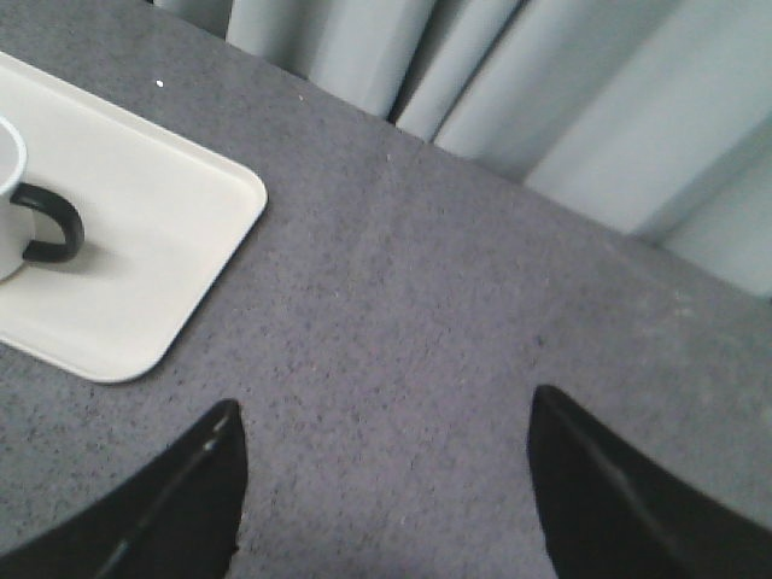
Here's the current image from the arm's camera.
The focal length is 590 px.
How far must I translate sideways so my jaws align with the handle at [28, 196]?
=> Left: 210 mm.
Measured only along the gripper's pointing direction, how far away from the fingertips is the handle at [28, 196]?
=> About 241 mm.
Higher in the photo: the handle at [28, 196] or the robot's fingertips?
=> The handle at [28, 196].
